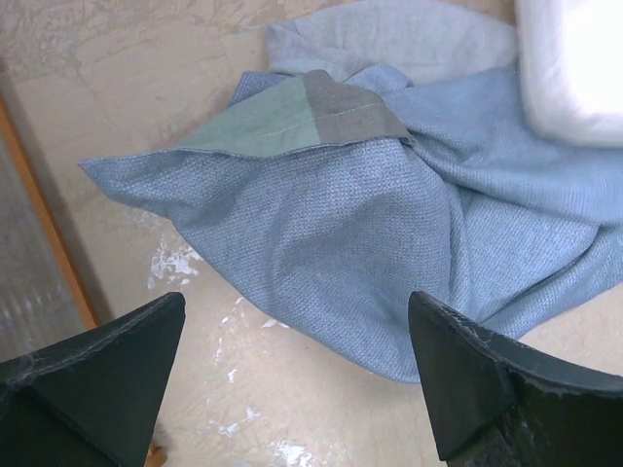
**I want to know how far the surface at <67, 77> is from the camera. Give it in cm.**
38.1 cm, roughly.

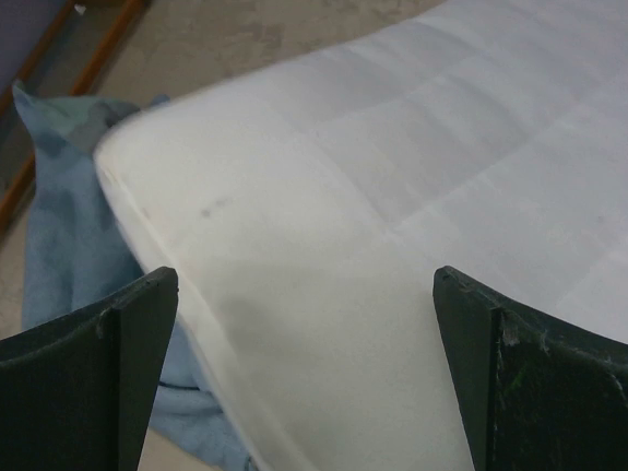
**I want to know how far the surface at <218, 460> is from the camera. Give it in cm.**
33.3 cm, roughly.

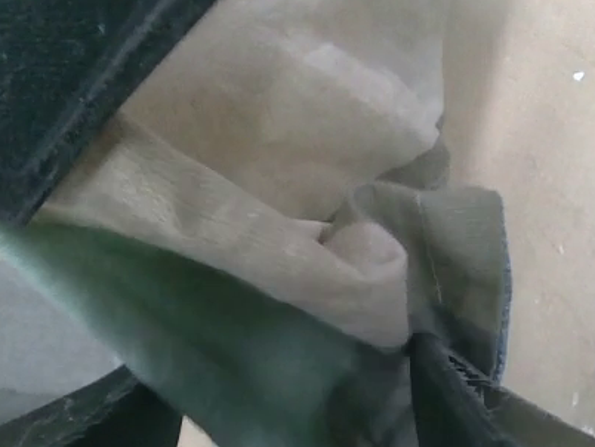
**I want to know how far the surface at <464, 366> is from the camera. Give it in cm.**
11.5 cm, roughly.

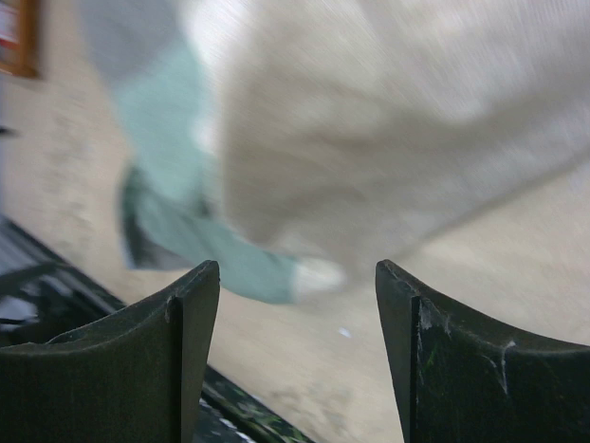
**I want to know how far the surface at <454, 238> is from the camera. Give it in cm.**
20.4 cm, roughly.

